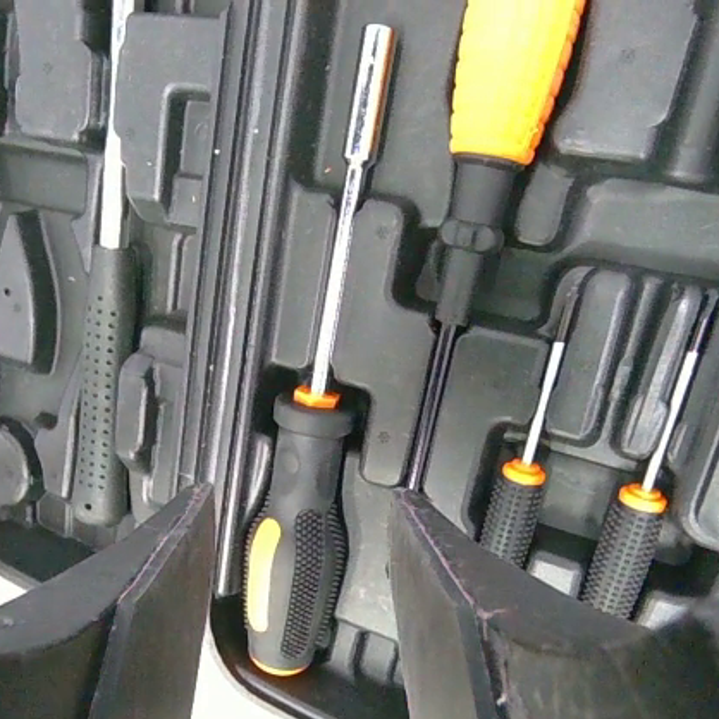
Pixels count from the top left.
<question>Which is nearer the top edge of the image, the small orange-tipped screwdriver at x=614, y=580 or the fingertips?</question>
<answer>the fingertips</answer>
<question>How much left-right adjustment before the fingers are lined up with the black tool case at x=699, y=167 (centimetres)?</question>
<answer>9.4 centimetres right</answer>
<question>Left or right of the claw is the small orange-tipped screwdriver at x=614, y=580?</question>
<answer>right</answer>
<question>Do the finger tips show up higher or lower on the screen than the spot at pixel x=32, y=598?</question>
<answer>higher</answer>
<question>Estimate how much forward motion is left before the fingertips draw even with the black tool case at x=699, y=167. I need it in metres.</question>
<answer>0.064 metres</answer>
